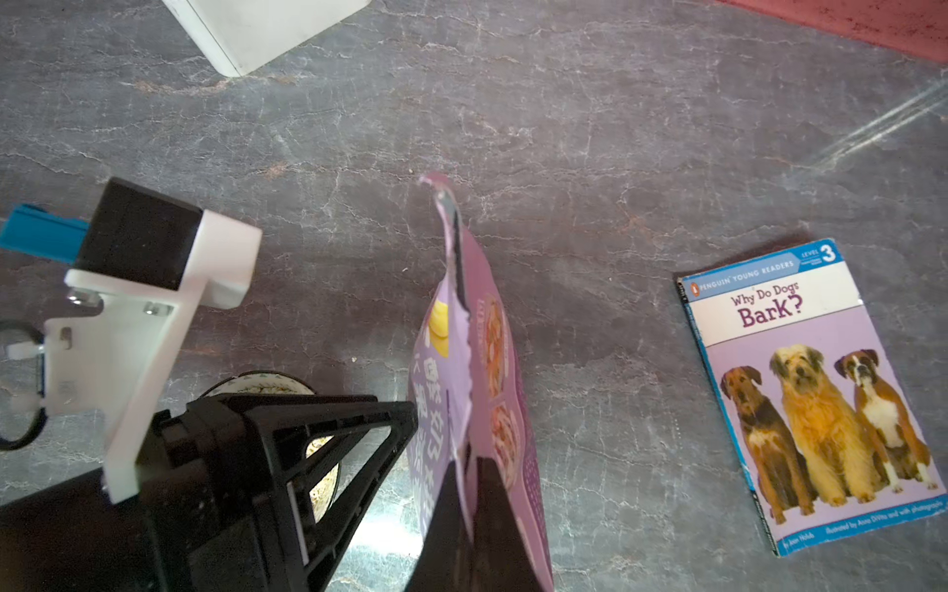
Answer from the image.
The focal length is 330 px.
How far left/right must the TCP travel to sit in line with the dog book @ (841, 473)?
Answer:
Right: 318 mm
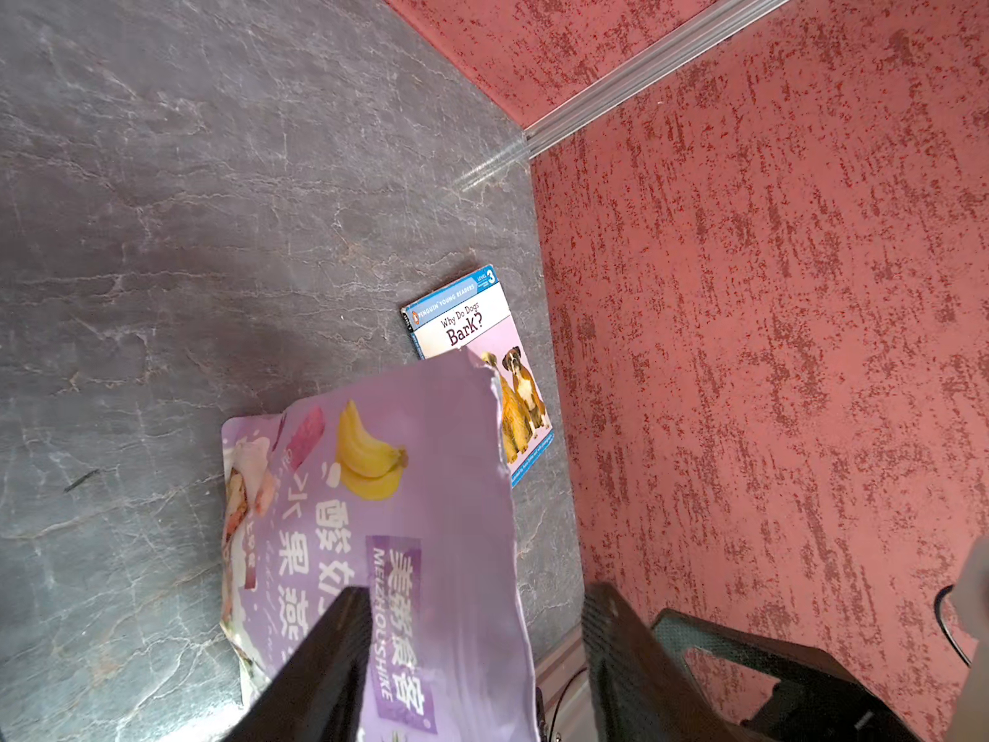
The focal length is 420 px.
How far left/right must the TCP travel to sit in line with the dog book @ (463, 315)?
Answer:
Left: 14 mm
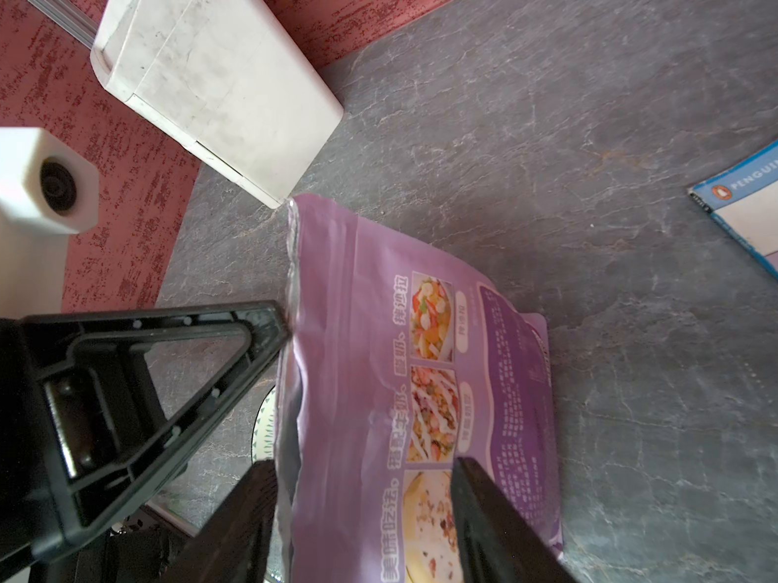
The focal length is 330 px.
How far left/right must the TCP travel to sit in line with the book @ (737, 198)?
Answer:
Right: 269 mm
